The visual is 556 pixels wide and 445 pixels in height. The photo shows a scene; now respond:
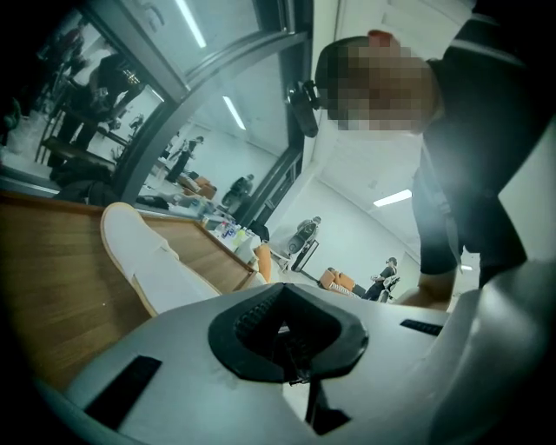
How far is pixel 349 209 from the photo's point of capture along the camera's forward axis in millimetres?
3838

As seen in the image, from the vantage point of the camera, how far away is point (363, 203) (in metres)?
3.63

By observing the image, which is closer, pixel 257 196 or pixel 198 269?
pixel 198 269

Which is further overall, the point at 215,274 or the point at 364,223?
the point at 364,223

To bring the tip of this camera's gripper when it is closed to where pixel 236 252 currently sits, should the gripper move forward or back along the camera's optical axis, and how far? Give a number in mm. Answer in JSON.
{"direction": "forward", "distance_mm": 1199}

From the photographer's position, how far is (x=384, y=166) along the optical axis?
6.653ft

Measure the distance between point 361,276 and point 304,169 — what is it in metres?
3.69

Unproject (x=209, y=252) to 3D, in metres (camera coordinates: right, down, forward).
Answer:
(-0.203, 0.090, 0.343)

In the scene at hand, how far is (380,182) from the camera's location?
2469 millimetres

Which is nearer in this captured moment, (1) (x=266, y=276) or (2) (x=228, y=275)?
(2) (x=228, y=275)

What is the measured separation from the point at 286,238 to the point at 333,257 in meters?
1.55

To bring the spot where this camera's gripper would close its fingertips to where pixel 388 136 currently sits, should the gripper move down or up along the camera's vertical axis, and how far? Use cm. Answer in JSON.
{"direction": "up", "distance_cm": 137.4}

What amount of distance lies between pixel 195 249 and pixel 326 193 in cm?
410.6

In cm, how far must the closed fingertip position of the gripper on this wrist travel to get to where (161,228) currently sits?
33.9

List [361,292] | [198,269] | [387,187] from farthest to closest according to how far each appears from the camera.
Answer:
[361,292] → [387,187] → [198,269]

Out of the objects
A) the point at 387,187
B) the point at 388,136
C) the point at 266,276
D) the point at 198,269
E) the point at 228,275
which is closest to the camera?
the point at 198,269

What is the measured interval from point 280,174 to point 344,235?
2843 mm

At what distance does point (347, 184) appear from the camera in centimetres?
344.2

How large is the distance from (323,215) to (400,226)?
241.5 cm

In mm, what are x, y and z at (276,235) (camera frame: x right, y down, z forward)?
(-115, 413, 3863)

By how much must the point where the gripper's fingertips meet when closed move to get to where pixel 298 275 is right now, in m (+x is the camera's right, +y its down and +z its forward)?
(0.503, 1.517, 3.452)

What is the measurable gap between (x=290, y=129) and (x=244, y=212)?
148.1cm

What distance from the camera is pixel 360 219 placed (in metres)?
3.78

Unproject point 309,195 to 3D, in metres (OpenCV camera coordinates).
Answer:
(0.903, -0.785, 3.954)

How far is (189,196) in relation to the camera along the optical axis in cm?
134.5

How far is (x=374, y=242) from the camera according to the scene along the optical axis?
366.7 centimetres

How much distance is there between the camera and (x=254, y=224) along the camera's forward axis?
98.34 inches
